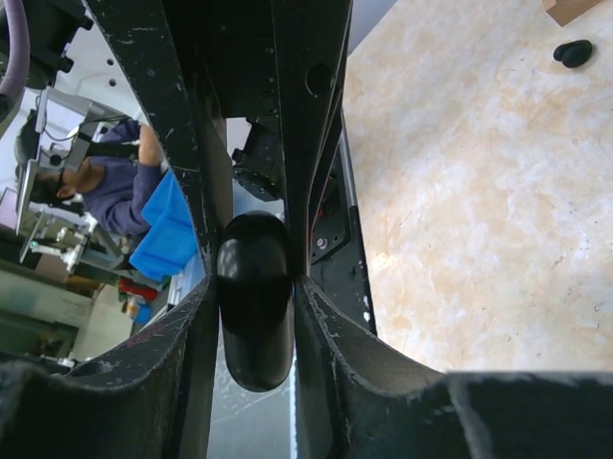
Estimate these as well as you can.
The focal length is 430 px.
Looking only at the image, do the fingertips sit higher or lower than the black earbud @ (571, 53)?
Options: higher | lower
lower

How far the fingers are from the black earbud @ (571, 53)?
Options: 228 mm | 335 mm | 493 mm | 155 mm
335 mm

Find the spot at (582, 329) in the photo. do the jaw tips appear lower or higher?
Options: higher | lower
higher

